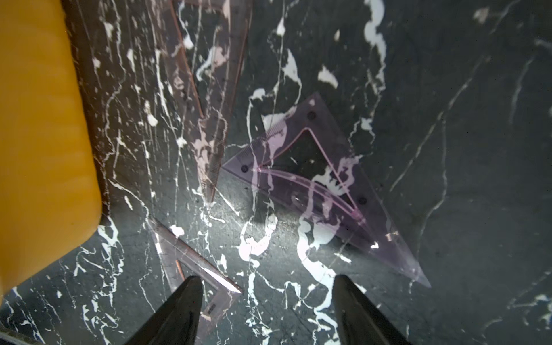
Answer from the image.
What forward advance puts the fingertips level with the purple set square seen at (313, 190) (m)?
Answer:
Still 0.032 m.
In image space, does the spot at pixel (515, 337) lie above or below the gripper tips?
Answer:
In the picture, the spot at pixel (515, 337) is below the gripper tips.
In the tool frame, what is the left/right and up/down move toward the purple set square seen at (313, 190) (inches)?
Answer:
To line the gripper up with the purple set square seen at (313, 190) in its own frame, it should move 1.0 in to the right and 1.2 in up.
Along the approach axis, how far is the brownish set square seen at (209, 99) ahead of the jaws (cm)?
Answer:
About 5.5 cm.
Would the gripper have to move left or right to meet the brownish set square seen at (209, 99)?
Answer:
Left, no doubt.
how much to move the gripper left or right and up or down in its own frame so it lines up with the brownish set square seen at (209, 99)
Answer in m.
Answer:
Shift 0.035 m to the left and 0.075 m up.
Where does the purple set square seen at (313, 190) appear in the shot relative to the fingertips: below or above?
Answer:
The purple set square seen at (313, 190) appears above the fingertips in the shot.
